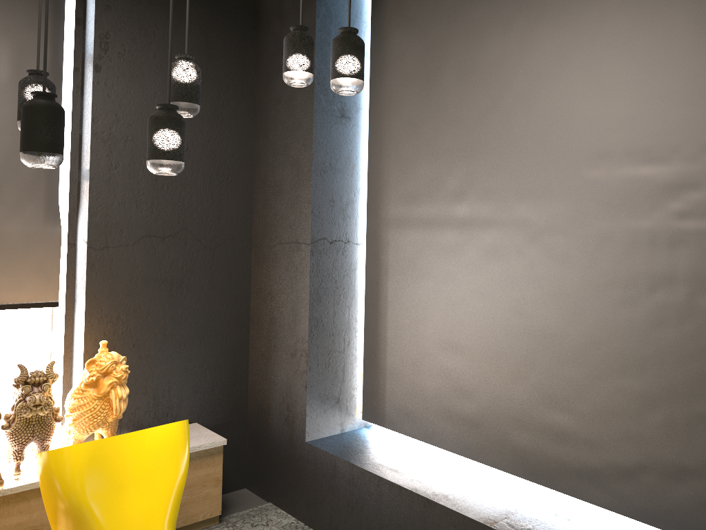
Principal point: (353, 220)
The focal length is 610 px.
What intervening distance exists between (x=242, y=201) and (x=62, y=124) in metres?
2.33

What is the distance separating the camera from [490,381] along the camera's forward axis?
322 cm

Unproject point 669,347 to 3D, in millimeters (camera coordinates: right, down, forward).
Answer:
(1323, 529, 2547)

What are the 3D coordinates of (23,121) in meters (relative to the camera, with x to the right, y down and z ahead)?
(-1.00, -0.30, 1.85)

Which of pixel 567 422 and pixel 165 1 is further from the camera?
pixel 165 1

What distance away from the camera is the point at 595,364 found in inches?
110

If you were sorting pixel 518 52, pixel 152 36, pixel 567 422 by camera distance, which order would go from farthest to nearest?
pixel 152 36 → pixel 518 52 → pixel 567 422

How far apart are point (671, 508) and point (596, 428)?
1.35ft

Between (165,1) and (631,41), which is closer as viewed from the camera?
(631,41)

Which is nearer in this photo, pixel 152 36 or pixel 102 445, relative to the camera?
pixel 102 445

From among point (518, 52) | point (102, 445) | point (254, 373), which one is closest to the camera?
point (102, 445)

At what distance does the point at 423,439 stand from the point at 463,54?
7.31 feet

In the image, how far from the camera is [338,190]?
12.8 feet

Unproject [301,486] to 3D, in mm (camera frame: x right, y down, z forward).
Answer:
(-315, 1626, 3740)

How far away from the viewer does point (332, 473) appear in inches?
139

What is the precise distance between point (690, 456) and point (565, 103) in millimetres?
1630

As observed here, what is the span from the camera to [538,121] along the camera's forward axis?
10.0 ft

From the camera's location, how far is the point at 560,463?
2.90 meters

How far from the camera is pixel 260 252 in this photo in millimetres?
4177

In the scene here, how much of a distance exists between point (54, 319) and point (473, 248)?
263cm

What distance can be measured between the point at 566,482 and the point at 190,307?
2428mm

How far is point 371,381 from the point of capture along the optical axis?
3926 millimetres

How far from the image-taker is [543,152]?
119 inches
